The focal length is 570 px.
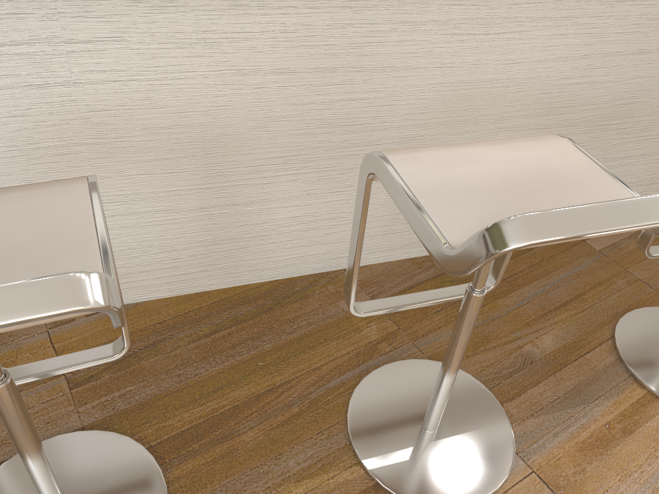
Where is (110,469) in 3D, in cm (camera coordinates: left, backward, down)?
(49, -127, 50)

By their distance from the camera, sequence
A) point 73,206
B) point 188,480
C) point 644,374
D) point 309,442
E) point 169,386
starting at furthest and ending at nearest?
point 644,374 > point 169,386 > point 309,442 > point 188,480 > point 73,206

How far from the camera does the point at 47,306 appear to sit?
535mm

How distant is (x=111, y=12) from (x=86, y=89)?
0.18 m

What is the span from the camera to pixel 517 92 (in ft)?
5.35

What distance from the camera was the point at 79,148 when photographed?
4.37 ft

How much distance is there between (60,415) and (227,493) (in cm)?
46

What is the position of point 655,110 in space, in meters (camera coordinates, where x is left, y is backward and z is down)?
(-1.06, -1.86, -0.44)

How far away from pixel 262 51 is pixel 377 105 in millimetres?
348

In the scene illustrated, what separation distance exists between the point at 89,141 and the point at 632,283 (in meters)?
1.73

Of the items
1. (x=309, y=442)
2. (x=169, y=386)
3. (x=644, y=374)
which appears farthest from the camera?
(x=644, y=374)

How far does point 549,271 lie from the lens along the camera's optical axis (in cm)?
194

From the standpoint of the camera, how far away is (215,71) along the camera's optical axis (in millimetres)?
1315

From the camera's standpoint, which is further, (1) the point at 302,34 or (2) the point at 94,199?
(1) the point at 302,34

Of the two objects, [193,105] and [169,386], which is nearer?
[193,105]

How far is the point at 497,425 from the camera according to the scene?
1.44 meters

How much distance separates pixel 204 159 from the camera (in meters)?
1.45

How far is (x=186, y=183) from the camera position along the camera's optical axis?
1480mm

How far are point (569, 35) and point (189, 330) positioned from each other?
4.37 feet

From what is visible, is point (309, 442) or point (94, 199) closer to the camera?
point (94, 199)

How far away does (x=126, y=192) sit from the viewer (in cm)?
144

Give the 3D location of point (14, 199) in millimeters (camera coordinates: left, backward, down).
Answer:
(451, -817, -69)

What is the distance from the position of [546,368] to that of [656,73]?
0.97m
